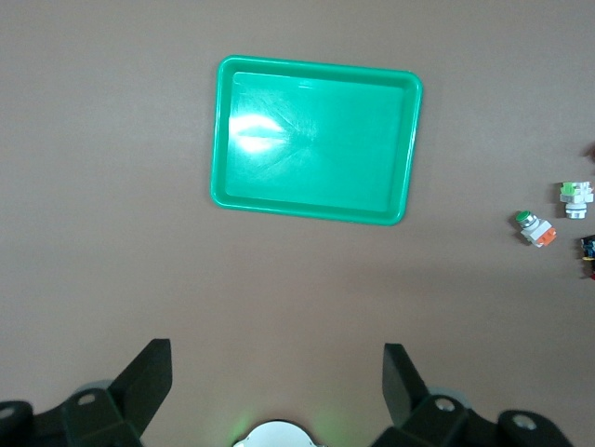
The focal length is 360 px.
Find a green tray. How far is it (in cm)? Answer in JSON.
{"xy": [316, 140], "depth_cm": 62.7}
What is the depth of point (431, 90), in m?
0.606
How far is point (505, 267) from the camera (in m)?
0.655
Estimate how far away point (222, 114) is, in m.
0.612
